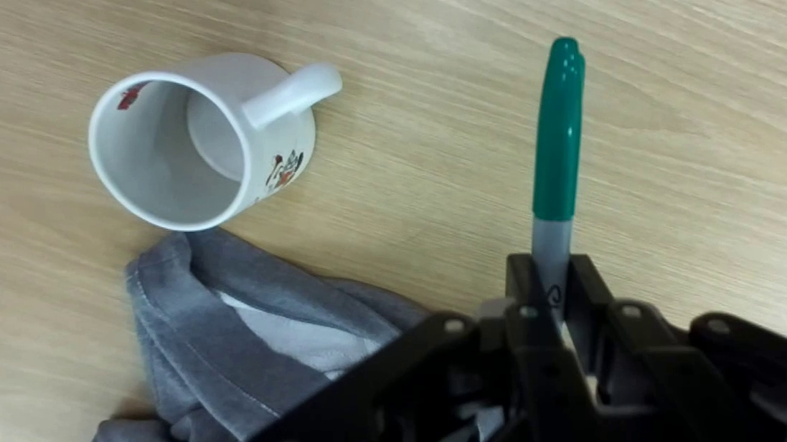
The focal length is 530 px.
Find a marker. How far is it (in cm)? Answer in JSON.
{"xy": [564, 81], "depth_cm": 14.8}
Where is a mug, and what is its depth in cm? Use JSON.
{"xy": [200, 132], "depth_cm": 37.3}
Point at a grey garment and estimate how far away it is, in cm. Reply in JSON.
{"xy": [226, 382], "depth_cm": 41.5}
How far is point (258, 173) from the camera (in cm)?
28.9
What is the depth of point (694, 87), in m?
0.348
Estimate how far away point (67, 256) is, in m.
0.428
